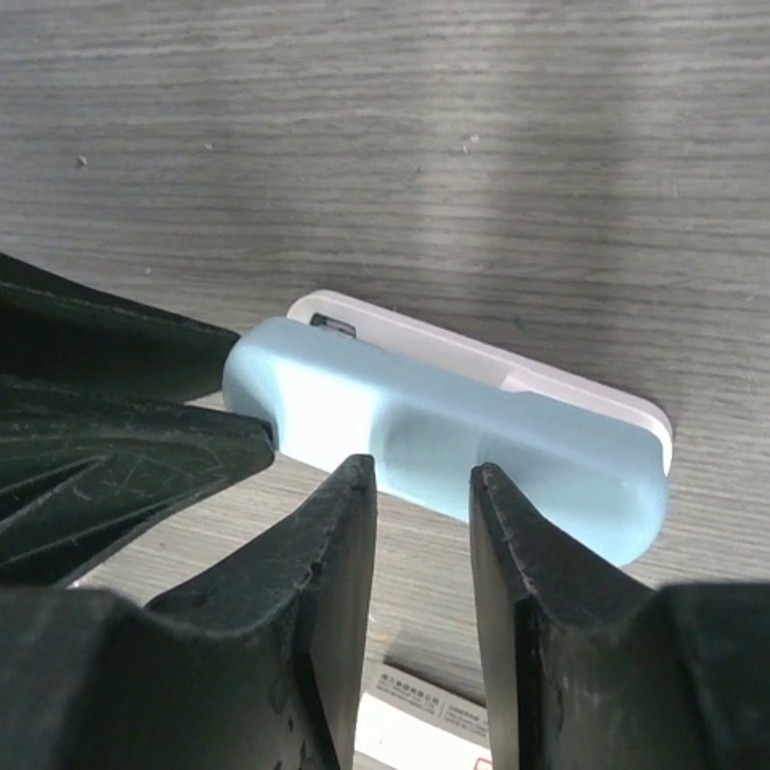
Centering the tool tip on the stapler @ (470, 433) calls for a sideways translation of 0.4 inches to the right.
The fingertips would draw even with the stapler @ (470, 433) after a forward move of 0.2 inches.
